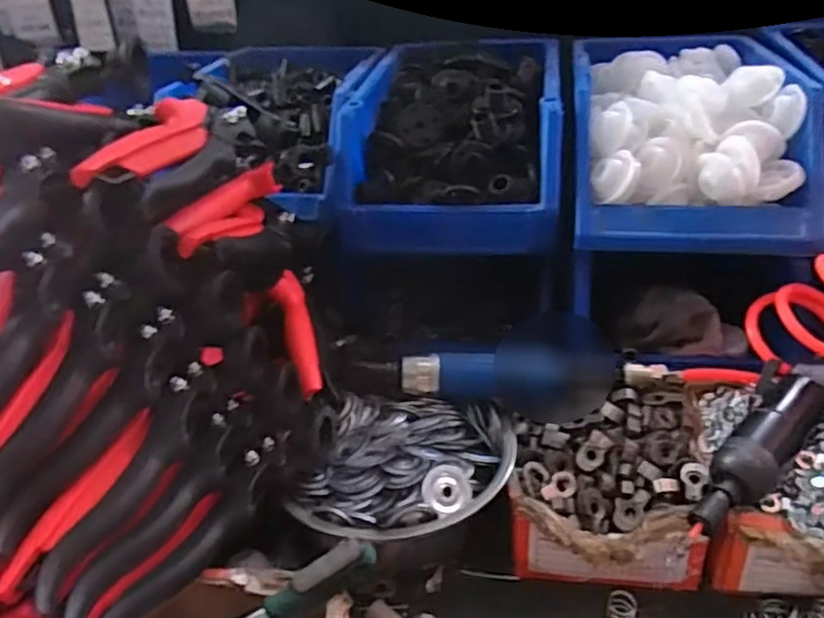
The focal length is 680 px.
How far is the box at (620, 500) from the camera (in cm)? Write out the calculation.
Opposite edges: (622, 387), (622, 585)
Physical size ≈ 15.0 cm
Size in pixels = 585 − 387 = 198 px
Depth = focal length × physical size / size in pixels = 680 × 15.0 / 198 = 51.5 cm
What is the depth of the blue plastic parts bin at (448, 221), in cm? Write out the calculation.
Opposite edges: (337, 146), (562, 146)
Physical size ≈ 23.7 cm
Size in pixels = 562 − 337 = 225 px
Depth = focal length × physical size / size in pixels = 680 × 23.7 / 225 = 71.6 cm
